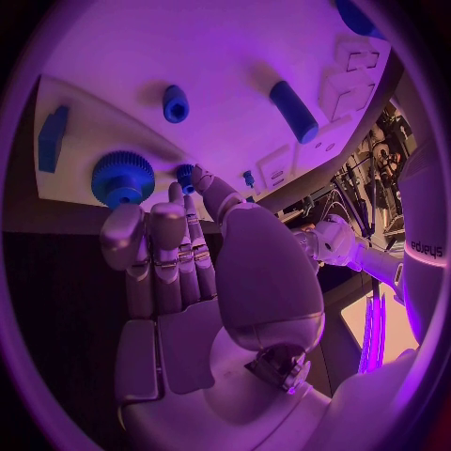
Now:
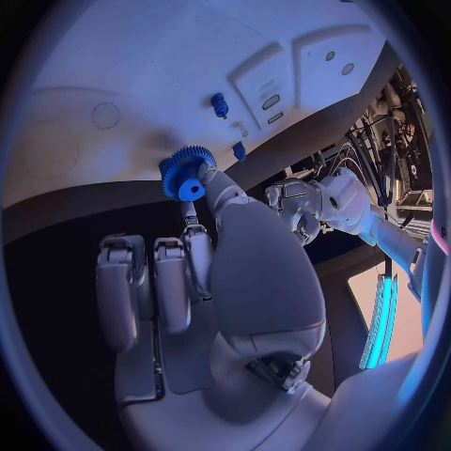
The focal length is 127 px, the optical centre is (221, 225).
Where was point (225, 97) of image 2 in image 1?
[252, 172]
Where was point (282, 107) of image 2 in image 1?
[283, 176]
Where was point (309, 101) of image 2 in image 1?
[301, 169]
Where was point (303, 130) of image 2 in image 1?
[295, 184]
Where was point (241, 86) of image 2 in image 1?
[263, 169]
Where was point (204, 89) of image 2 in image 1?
[242, 169]
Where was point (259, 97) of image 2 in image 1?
[271, 173]
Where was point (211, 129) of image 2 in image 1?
[237, 189]
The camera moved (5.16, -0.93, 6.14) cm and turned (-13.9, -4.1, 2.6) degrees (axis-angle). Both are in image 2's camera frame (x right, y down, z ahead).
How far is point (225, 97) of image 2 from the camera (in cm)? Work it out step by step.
Match in image 1: (252, 172)
Lens distortion: too large to triangulate
Depth ~ 10.1 cm
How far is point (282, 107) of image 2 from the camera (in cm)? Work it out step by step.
Match in image 1: (283, 176)
Lens distortion: too large to triangulate
Depth ~ 12.7 cm
